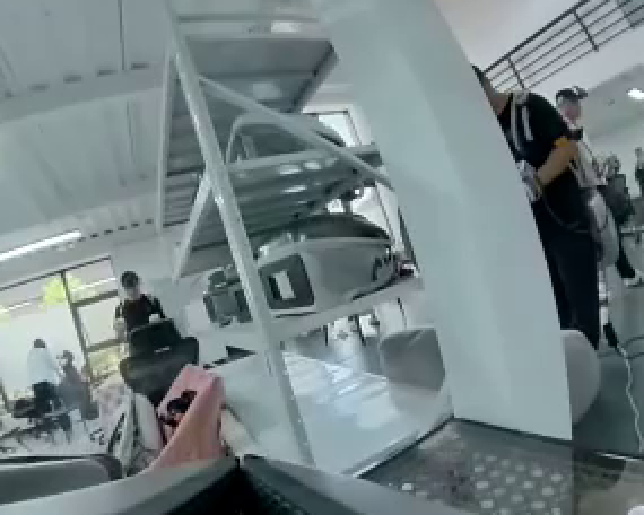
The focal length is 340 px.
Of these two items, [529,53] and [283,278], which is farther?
[529,53]

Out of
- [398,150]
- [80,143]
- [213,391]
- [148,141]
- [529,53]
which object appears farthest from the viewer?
[529,53]

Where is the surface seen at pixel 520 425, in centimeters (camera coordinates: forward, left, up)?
(71.3, -47.5, -37.4)

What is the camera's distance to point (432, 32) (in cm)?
81.8

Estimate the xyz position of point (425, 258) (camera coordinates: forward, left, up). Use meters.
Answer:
(0.877, -0.264, -0.001)

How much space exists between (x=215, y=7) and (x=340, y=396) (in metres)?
2.194

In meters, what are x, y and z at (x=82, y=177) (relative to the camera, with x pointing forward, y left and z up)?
(2.780, 2.293, 0.838)

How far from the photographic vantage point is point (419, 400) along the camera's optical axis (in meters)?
1.114

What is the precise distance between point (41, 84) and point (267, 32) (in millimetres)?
1708

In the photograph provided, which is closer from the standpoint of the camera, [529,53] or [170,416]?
[170,416]

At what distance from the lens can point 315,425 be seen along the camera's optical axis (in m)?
1.116

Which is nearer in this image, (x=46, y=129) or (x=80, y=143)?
(x=46, y=129)

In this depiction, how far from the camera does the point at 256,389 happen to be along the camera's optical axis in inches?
65.57

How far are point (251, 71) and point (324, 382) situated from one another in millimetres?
1344

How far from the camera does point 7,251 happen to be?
8.983ft

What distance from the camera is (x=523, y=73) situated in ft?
17.113

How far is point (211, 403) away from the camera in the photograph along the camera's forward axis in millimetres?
1163

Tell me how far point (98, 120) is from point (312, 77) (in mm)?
1935

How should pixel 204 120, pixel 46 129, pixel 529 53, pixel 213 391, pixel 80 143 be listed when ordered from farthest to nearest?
1. pixel 529 53
2. pixel 80 143
3. pixel 46 129
4. pixel 213 391
5. pixel 204 120

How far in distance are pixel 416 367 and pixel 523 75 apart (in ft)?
19.962

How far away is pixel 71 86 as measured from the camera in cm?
168.8

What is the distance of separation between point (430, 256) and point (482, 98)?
431mm

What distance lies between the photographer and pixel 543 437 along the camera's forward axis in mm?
659
